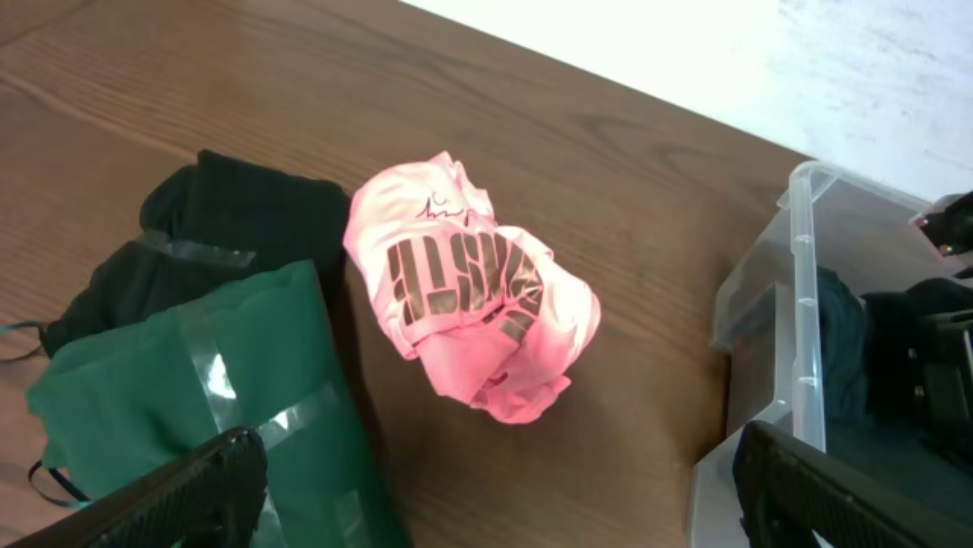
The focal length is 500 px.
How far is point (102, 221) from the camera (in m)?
0.360
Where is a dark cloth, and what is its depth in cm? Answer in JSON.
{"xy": [228, 204], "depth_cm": 33.2}
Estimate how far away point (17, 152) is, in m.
0.379
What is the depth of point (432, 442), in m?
0.318
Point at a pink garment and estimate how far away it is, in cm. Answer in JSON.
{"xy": [484, 311], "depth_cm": 32.1}
